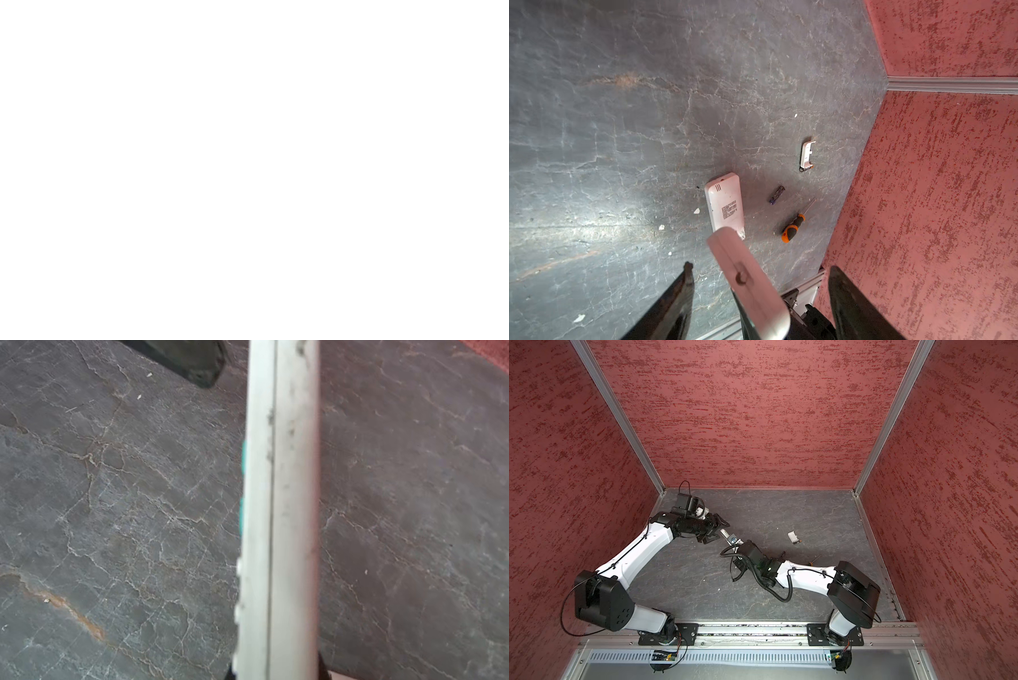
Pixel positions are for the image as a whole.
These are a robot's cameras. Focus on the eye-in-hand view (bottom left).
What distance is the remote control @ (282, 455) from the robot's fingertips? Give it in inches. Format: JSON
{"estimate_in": 2.5}
